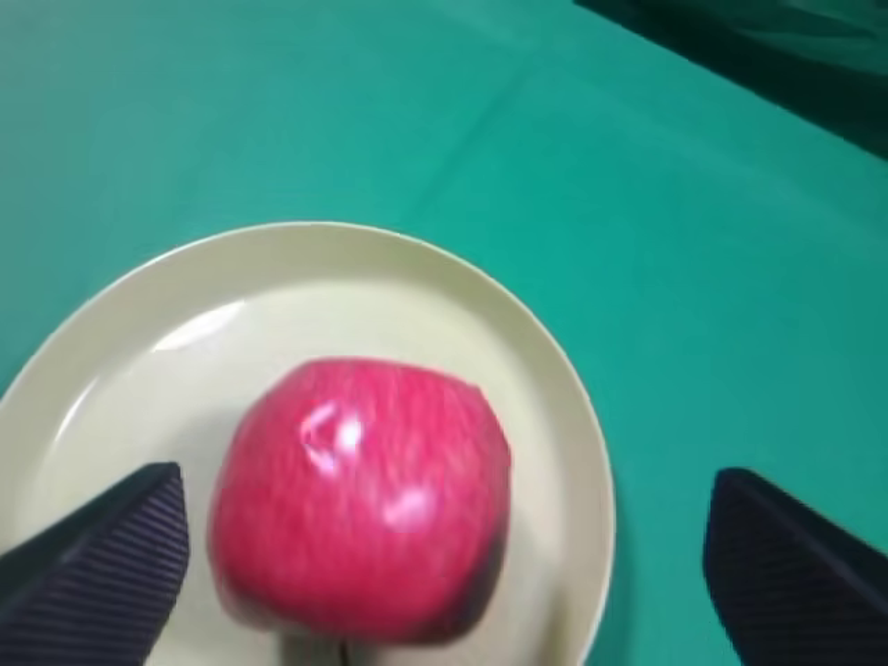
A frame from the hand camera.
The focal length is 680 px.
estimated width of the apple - 63 mm
